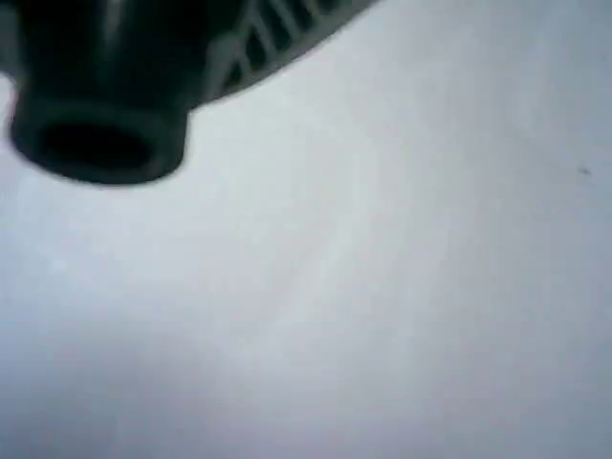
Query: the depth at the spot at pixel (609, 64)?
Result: approximately 160 mm
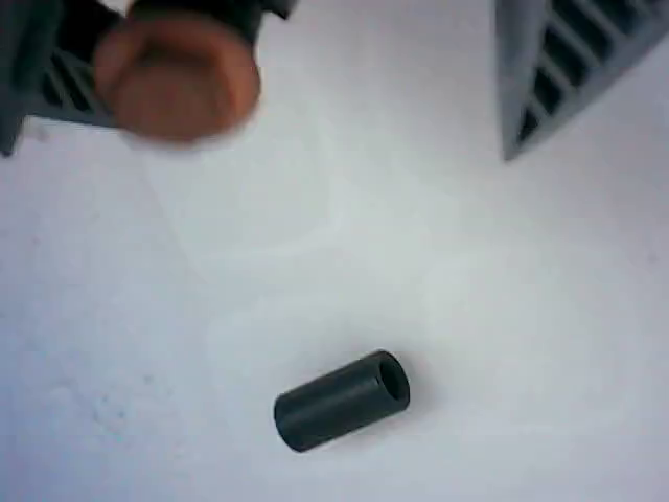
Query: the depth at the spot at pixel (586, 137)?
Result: approximately 313 mm
